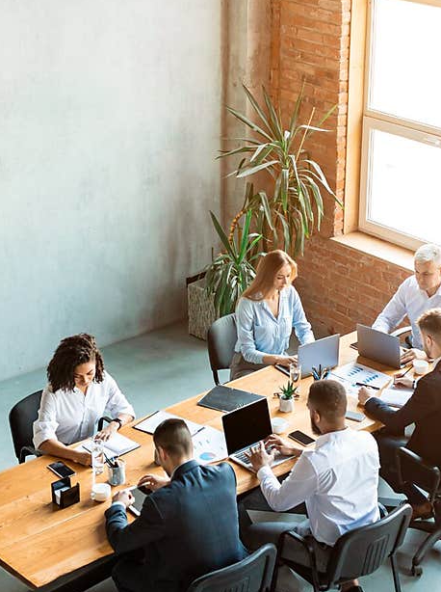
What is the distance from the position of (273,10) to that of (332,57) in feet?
2.20

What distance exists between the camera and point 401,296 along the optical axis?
24.9 ft

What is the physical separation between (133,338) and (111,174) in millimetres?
1297

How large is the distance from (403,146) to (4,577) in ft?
14.0

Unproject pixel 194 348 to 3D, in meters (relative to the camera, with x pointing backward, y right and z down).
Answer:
(-9.22, -0.20, 0.39)

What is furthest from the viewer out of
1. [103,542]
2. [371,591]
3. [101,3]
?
[101,3]

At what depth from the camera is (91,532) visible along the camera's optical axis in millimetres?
5408

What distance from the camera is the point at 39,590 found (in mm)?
6225

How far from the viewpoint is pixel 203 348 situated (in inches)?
363

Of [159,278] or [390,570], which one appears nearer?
[390,570]

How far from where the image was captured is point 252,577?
5243 millimetres

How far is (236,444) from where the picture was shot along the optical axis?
6051 millimetres

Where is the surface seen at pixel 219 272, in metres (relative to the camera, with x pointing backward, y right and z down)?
(-9.00, -0.01, -0.17)

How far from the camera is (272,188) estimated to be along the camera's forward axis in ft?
31.4

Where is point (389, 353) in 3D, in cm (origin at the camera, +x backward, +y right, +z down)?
(-702, 96, 33)

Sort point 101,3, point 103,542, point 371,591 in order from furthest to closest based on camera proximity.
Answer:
point 101,3 → point 371,591 → point 103,542

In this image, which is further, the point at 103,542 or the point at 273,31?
the point at 273,31

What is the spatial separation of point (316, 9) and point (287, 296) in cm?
255

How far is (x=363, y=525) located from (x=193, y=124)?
4522 mm

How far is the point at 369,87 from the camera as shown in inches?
355

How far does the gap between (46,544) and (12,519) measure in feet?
0.90

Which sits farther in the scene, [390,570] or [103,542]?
[390,570]

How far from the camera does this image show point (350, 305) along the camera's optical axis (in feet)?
30.2
